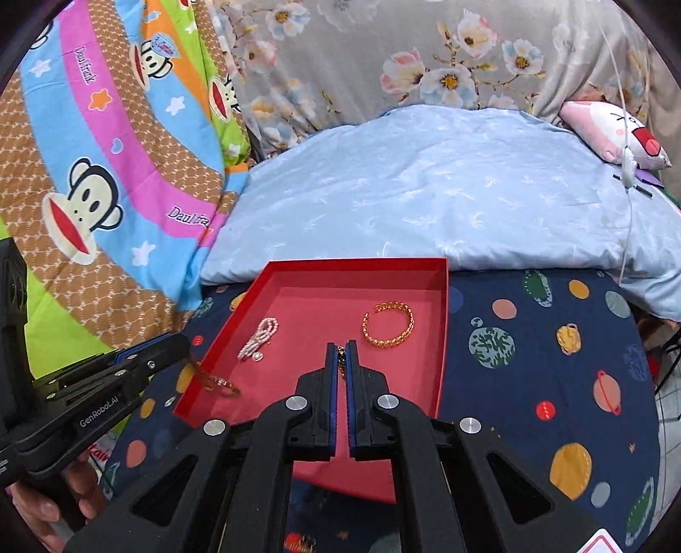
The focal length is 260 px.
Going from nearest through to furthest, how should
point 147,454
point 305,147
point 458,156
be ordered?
point 147,454 → point 458,156 → point 305,147

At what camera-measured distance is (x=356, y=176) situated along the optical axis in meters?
0.543

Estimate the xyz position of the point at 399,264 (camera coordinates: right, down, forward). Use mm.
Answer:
(66, -25, 297)

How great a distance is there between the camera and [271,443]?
6.0cm

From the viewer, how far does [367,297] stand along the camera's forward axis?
32.6cm

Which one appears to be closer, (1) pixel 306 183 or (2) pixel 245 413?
(2) pixel 245 413

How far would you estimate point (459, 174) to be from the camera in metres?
0.453

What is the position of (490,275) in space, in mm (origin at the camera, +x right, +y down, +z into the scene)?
(188, -14, 297)

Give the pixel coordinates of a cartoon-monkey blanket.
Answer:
(107, 192)

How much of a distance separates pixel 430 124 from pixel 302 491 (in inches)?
38.21

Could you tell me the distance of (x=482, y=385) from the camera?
0.672 ft

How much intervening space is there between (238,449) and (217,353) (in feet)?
0.787

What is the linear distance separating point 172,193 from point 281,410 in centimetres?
63.9

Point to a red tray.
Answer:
[443,340]

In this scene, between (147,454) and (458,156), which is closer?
(147,454)

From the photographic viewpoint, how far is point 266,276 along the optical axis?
0.356 m

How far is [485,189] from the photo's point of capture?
15.38 inches

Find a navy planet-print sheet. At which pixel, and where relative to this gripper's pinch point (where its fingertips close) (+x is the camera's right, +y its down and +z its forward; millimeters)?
(532, 340), offset (197, 20, 88)

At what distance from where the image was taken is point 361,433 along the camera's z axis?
6.9 centimetres

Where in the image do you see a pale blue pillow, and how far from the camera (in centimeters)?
[426, 192], 42.2 centimeters

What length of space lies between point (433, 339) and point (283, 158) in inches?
31.33
